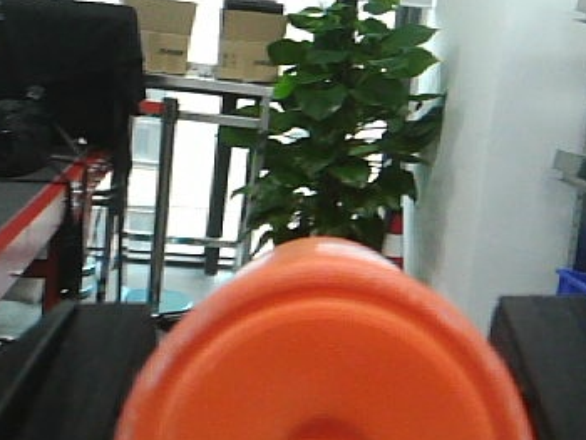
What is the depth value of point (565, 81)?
271.7 centimeters
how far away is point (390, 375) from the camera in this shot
8.8 centimeters
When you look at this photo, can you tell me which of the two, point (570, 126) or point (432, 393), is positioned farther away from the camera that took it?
point (570, 126)
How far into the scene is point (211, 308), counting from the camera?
9.1 centimeters
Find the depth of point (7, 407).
8.9 centimeters
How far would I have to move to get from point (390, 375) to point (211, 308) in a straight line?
2.0 centimeters
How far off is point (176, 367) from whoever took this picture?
8.9 centimeters
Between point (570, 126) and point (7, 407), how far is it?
282.3 centimeters
